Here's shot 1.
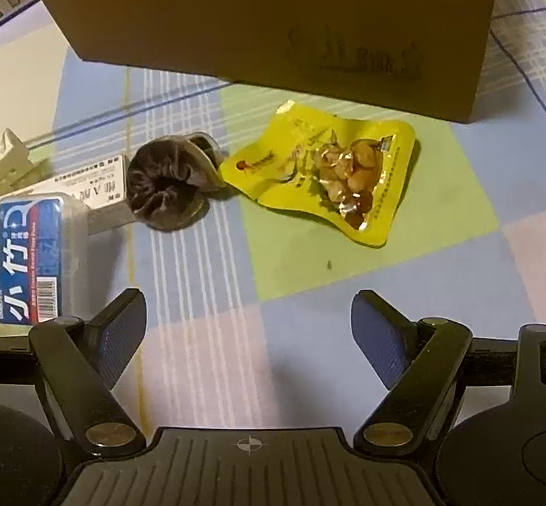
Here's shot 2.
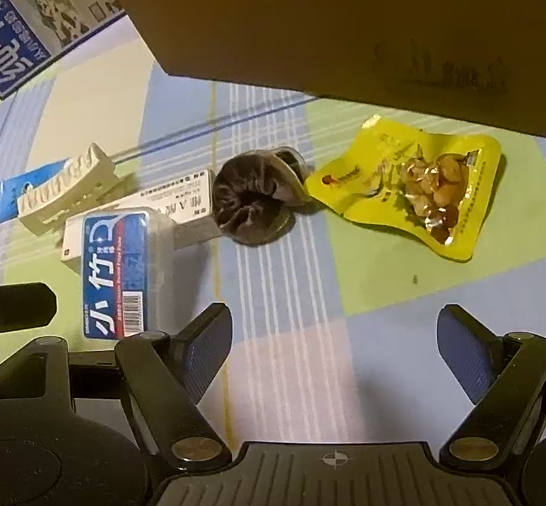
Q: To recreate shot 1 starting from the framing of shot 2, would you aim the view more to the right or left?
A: right
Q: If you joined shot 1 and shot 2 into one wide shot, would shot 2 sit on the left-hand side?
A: yes
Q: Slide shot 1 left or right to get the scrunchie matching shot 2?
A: right
